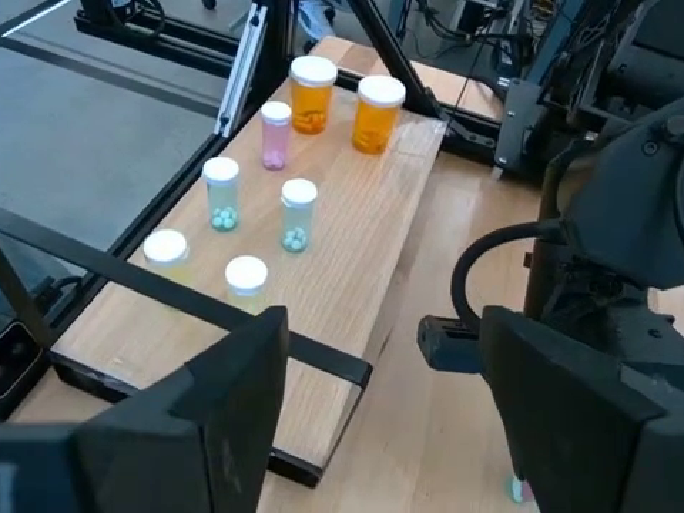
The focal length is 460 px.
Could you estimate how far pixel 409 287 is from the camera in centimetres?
44.1

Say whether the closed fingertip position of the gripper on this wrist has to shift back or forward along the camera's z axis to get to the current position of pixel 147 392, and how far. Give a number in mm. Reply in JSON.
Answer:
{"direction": "back", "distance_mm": 43}

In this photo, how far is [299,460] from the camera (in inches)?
11.43

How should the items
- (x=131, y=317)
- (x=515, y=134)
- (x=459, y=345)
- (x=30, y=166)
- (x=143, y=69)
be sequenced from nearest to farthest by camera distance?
(x=459, y=345), (x=131, y=317), (x=515, y=134), (x=30, y=166), (x=143, y=69)

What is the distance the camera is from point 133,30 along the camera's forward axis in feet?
2.00

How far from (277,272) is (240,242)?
0.140 feet

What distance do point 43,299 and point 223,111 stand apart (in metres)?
0.28

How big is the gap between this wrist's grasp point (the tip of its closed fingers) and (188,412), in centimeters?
5.7

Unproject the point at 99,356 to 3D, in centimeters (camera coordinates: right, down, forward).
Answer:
(-16.3, 6.7, 30.9)

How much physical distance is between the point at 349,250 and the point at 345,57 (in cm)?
37.9

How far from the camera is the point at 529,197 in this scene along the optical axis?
54.9cm

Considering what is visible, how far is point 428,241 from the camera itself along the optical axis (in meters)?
0.48

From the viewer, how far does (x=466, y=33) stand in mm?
1943

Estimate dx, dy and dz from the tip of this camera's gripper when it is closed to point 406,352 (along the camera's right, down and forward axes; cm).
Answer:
(4.5, 6.4, 28.8)

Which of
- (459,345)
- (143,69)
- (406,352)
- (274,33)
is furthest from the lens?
(143,69)

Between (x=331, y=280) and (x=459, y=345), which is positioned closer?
(x=459, y=345)

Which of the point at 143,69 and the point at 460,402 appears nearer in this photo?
the point at 460,402

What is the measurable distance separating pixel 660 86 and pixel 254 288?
0.823 feet

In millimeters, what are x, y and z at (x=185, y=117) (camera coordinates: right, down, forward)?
(-602, -536, 1780)

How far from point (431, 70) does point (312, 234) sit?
16.31 inches

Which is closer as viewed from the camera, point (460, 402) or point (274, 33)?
point (460, 402)

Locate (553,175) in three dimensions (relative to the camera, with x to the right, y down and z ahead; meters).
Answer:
(0.129, -0.049, 0.280)

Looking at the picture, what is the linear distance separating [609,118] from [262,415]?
0.23 meters

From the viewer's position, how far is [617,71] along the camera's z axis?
24.2 centimetres

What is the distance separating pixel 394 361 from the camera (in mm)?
391

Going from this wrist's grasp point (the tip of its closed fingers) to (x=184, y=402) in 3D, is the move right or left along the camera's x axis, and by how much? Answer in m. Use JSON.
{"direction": "left", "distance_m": 0.032}

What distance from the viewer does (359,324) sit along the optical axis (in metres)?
0.36
